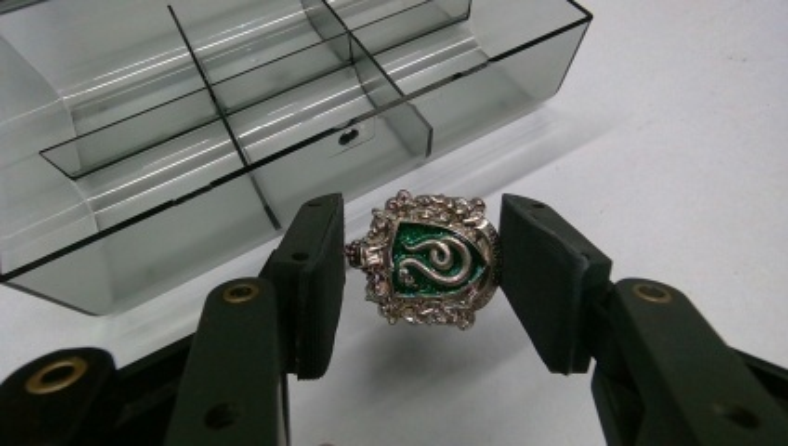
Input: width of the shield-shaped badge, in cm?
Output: 3.5 cm
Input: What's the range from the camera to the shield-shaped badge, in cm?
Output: 9.0 cm
